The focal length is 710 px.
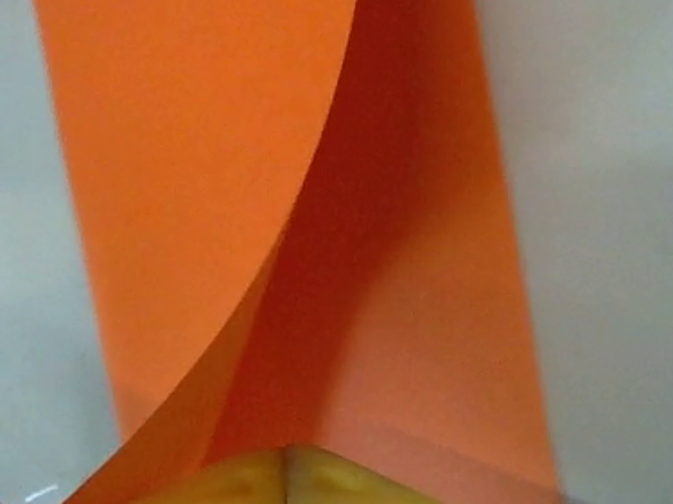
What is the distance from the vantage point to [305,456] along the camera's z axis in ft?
0.28

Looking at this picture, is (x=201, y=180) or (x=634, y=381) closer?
(x=634, y=381)

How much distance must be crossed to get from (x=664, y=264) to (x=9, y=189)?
183mm

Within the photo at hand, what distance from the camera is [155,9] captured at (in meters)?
0.13

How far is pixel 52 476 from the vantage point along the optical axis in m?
0.26

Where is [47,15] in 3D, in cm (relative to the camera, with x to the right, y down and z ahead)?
(-6.6, -5.5, 15.5)

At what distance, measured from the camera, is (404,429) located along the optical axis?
0.12 metres

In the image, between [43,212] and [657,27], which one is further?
[43,212]

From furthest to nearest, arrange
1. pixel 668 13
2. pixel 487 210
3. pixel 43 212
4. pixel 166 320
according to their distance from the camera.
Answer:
pixel 43 212 > pixel 166 320 > pixel 487 210 > pixel 668 13

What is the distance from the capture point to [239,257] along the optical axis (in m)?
0.13

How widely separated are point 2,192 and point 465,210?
165 mm

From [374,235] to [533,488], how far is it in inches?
1.65

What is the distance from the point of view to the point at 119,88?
0.14 metres

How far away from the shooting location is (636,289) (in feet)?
0.27

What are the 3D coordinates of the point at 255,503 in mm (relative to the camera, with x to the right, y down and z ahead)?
(-9, 27, 75)

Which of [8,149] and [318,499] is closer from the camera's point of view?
[318,499]

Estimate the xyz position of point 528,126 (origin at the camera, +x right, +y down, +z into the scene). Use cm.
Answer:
(2.3, -1.5, 8.5)

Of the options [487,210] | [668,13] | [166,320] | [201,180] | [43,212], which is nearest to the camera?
[668,13]

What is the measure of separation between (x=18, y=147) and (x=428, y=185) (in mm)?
139

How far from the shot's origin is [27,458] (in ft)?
0.91

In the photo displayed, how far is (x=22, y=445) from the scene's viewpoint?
0.28 meters

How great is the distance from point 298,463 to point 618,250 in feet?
0.15

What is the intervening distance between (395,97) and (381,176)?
1.2cm
